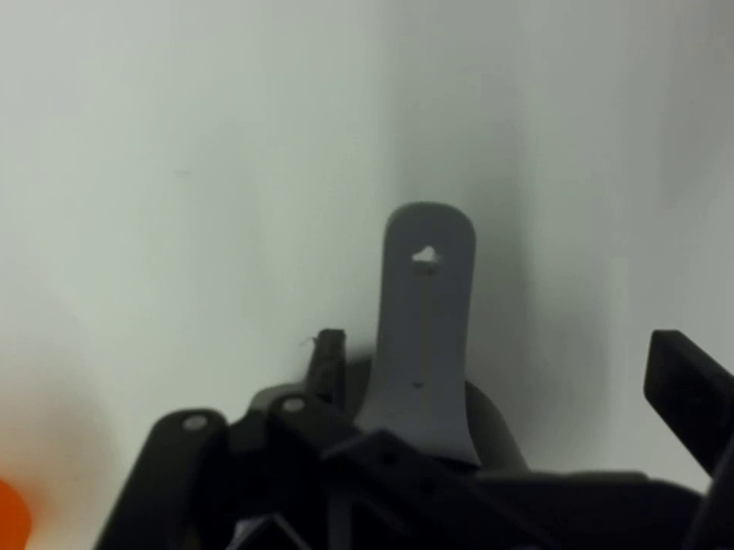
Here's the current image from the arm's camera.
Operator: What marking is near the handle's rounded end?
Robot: There is a small hole through it near the rounded end.
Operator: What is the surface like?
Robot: It is a plain, smooth, whitish surface.
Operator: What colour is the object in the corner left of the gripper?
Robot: Orange
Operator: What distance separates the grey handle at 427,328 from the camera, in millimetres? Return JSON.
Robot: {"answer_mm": 153}
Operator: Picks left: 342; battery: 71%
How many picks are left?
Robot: There are 342 picks left.
